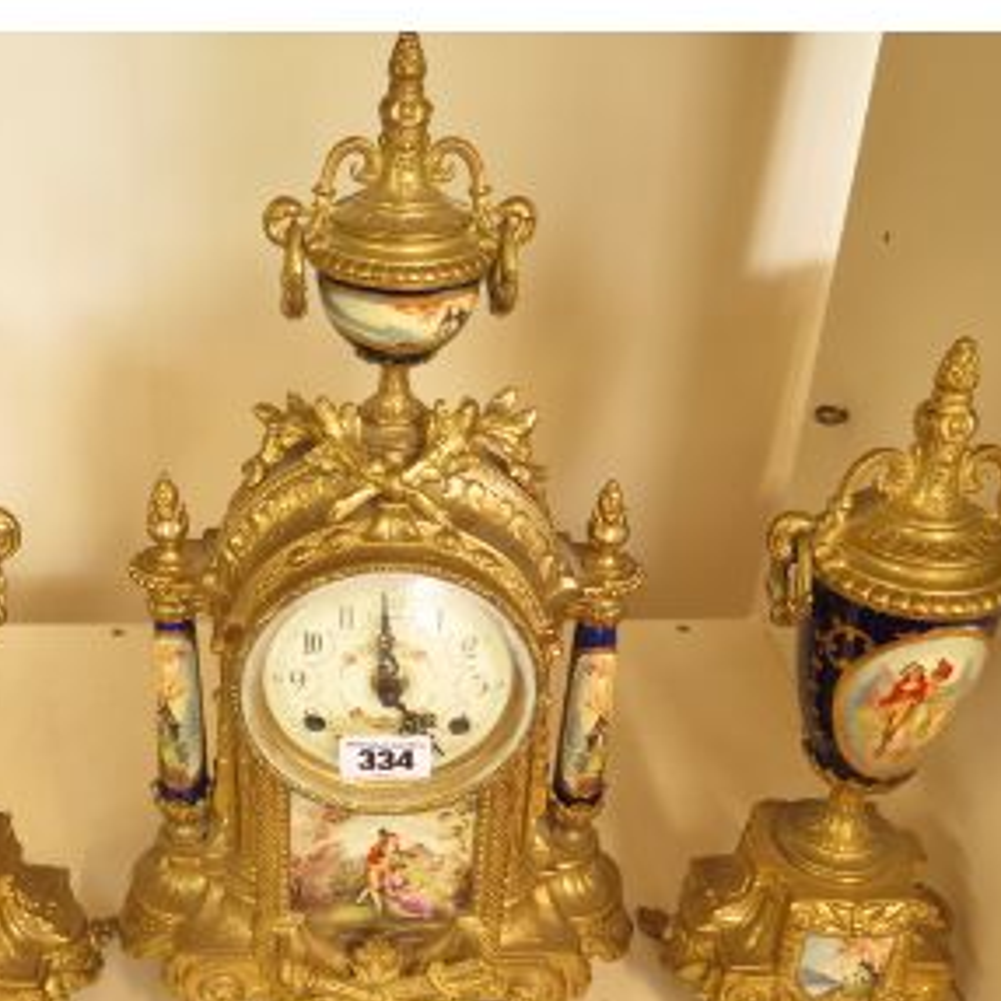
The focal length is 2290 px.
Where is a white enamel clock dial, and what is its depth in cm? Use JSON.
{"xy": [390, 680], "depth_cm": 86.2}
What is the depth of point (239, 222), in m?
1.110
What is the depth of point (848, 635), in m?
0.874
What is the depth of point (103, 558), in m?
1.243
